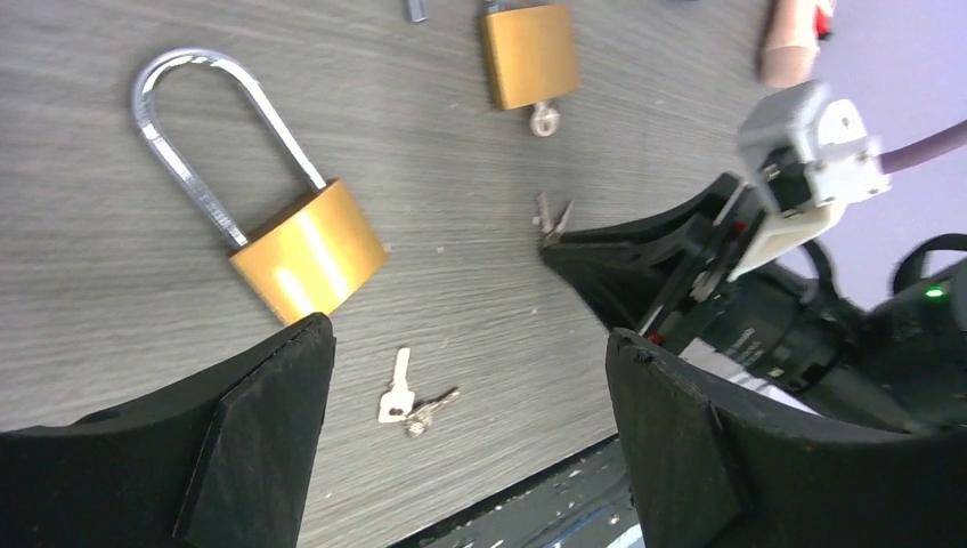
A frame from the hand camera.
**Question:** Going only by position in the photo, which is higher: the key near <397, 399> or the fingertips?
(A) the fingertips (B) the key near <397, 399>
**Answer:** A

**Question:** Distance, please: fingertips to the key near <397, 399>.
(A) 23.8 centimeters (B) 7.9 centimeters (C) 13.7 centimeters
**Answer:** C

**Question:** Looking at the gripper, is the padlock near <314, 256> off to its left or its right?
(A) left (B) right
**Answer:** A

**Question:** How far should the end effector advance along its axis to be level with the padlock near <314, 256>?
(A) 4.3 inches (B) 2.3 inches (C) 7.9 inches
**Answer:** B

